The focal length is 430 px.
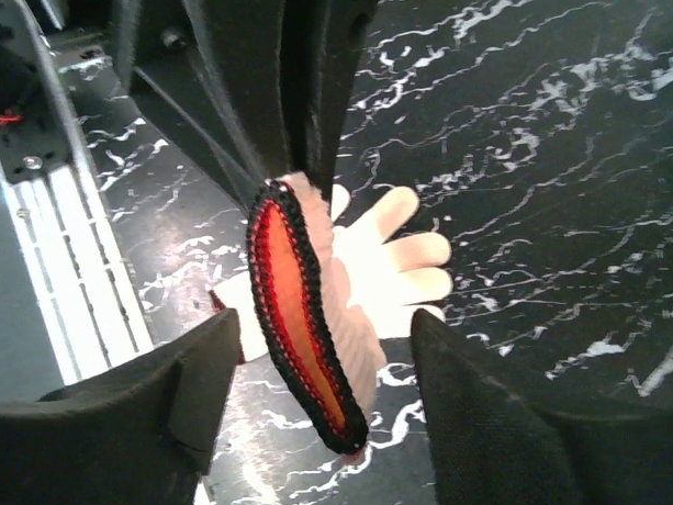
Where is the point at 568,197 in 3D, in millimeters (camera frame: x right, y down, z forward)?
(205, -49, 381)

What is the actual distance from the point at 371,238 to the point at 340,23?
0.288 metres

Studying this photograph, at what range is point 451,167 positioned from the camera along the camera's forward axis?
0.394m

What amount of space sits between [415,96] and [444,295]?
188 mm

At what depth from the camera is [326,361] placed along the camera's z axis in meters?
0.108

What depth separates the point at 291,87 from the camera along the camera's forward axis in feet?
0.371

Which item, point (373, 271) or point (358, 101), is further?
point (358, 101)

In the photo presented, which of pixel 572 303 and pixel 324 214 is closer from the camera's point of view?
pixel 324 214

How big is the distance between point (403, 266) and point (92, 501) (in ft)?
1.080

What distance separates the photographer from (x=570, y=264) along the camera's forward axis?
14.67 inches

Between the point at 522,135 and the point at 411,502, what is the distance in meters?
0.335

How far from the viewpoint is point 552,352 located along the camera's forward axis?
0.363 metres

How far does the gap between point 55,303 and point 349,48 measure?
1.370 feet

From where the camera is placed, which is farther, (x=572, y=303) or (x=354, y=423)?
(x=572, y=303)

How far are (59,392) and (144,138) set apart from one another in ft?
1.306

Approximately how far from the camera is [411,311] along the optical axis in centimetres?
37.2

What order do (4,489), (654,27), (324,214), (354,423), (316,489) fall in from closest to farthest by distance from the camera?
(4,489) → (354,423) → (324,214) → (316,489) → (654,27)

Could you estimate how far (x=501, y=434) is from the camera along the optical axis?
0.240ft

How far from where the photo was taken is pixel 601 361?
359mm

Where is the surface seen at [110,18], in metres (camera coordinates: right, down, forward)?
(-0.064, -0.067, 0.122)

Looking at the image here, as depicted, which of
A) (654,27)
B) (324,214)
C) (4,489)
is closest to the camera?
(4,489)

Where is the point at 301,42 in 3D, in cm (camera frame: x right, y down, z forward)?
(-0.9, -5.1, 10.5)

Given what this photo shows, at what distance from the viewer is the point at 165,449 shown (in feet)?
0.272
